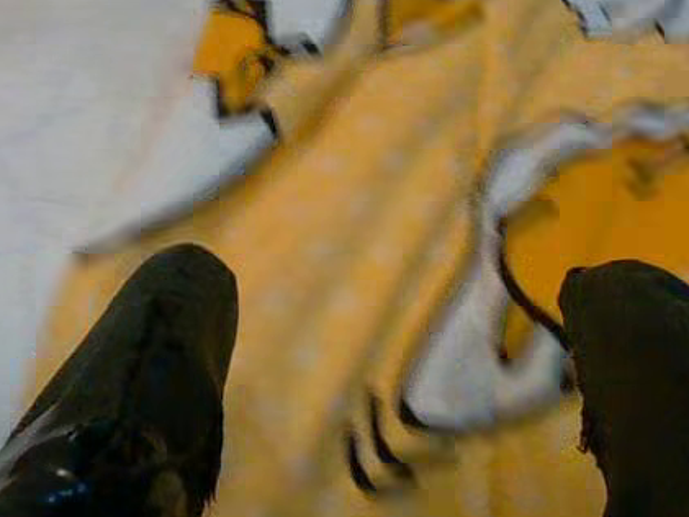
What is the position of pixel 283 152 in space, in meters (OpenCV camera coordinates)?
(-0.029, -0.049, 0.307)

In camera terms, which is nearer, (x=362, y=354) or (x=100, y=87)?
(x=362, y=354)

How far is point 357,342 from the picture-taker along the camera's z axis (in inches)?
10.44

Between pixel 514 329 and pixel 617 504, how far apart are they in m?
0.185

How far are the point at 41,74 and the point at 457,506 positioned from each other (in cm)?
36.4

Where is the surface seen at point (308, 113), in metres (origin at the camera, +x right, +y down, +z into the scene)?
(-0.018, -0.071, 0.320)

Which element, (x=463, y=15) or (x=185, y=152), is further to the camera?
(x=463, y=15)

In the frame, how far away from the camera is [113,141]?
0.377 meters

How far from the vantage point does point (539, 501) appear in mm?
255

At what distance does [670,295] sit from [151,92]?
14.81 inches

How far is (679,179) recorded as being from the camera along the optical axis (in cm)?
31.0

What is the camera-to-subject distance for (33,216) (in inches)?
13.34

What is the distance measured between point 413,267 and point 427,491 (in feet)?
0.287

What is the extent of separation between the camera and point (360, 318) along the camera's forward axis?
0.269m

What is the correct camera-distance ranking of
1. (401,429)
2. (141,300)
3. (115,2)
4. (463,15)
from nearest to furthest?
(141,300) → (401,429) → (463,15) → (115,2)

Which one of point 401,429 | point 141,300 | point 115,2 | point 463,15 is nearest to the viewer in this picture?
point 141,300

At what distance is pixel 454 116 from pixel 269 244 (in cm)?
11.5

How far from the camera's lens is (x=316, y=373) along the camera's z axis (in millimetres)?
260

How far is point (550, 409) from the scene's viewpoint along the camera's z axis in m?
0.257

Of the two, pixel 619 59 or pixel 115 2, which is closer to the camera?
pixel 619 59

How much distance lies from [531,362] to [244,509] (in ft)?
0.403

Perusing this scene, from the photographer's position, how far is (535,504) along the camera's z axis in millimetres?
255

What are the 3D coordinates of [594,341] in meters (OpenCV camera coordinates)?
(0.036, 0.012, 0.097)
